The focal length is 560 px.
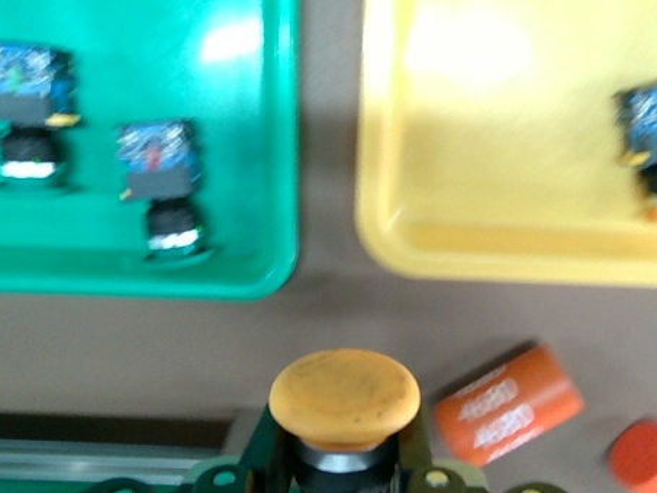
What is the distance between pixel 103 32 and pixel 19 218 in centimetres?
11.8

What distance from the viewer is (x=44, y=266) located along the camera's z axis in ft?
1.090

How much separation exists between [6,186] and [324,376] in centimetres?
24.0

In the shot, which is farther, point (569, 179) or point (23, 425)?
point (23, 425)

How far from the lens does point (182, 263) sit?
12.40 inches

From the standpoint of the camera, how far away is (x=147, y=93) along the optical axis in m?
0.316

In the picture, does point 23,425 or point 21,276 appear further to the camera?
point 23,425

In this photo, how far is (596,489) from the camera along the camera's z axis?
1.234 ft

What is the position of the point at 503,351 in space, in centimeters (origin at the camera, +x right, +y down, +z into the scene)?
(11.2, 6.7, 35.0)

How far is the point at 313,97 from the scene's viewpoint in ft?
1.024

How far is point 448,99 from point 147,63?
16.6 cm

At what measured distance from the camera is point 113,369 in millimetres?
367

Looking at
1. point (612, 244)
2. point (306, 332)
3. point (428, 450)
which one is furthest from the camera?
point (306, 332)

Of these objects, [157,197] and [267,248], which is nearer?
[157,197]

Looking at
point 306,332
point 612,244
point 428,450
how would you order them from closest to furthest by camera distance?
point 428,450 < point 612,244 < point 306,332

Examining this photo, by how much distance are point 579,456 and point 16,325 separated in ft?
1.223

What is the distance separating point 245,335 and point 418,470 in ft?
0.804

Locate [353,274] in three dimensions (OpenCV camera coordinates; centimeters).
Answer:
(1.5, 1.7, 34.1)

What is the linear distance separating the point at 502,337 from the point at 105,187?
254mm

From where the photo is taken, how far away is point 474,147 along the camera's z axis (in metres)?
0.313

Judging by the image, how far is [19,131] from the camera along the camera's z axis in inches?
11.92

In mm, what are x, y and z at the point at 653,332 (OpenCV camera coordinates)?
(208, 56, 341)

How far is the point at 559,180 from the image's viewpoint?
12.42 inches
